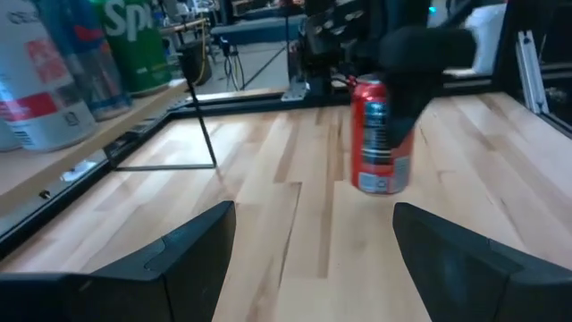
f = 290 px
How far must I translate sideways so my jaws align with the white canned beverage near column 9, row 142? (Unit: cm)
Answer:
About 25.7 cm left.
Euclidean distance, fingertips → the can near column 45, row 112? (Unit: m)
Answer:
Close to 0.242 m.
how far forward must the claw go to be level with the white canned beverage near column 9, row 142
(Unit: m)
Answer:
0.147 m ahead.
